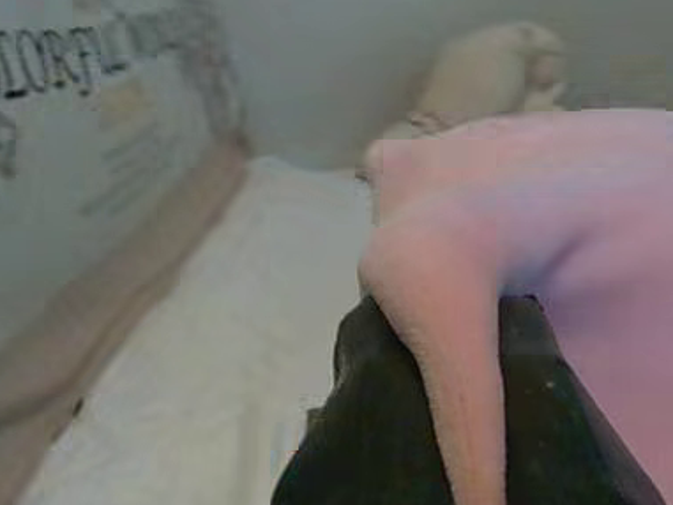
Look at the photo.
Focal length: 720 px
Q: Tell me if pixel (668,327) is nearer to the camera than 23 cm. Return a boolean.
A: True
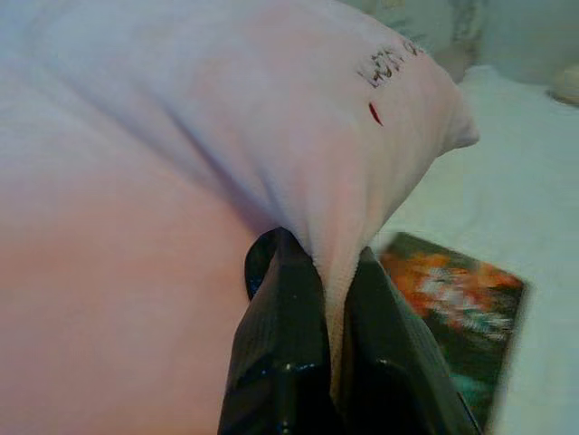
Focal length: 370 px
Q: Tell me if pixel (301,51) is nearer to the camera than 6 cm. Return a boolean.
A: False
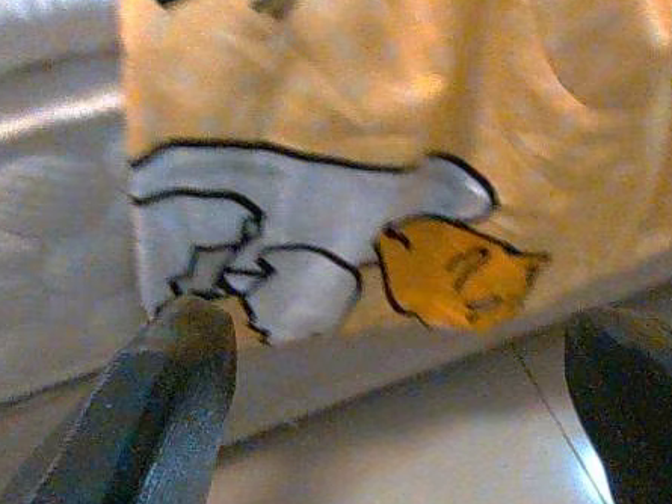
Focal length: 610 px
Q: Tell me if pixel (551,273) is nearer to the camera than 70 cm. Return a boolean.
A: True
